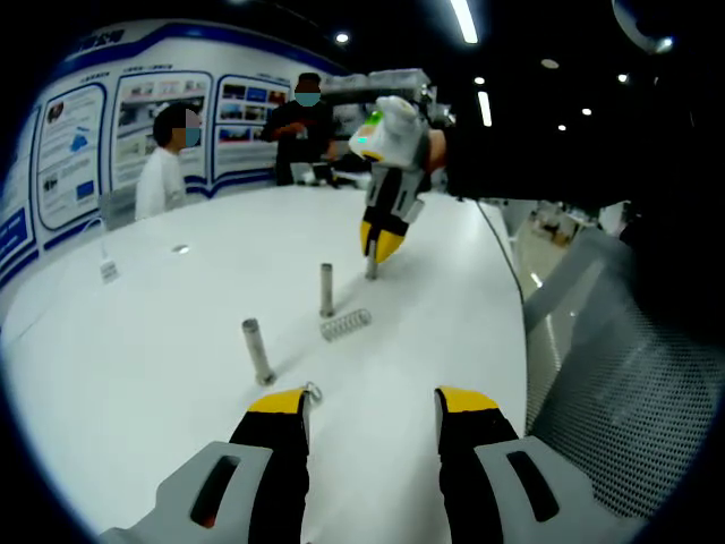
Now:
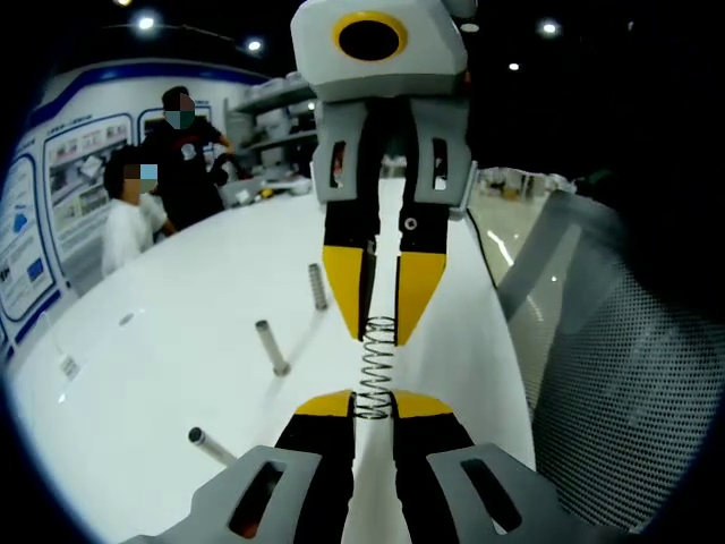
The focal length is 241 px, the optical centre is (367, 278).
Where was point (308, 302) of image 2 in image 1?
[361, 273]
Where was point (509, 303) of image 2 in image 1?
[531, 318]
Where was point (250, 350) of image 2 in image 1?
[303, 296]
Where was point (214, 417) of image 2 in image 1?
hidden
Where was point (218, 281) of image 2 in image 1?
[279, 240]
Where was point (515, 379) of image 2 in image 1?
[521, 373]
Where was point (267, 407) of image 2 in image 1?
[309, 339]
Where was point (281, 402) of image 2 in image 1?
[322, 338]
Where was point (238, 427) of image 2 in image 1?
[277, 349]
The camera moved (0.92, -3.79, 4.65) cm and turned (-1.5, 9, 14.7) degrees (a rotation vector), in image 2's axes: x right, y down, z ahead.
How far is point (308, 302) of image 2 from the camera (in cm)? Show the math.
In image 1: (361, 273)
Lens distortion: small
Corrected for the turn = (361, 273) rotated by (1.5, -9, -14.7) degrees = (321, 273)
Disparity in y = 273 - 302 = -29 px
Pixels from centre = 273 - 278 = -5 px
Depth = (focal length × move down - pixels from centre × move ahead) / disparity = (241 × (-3.79) - (-5) × 4.65) / (-29) = (-913.39 - (-23.25)) / (-29) = -890.14 / (-29) = 30.7 cm
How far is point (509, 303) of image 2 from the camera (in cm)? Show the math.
In image 1: (531, 318)
Lens distortion: too large to triangulate
Estimated depth ≈ 27.7 cm
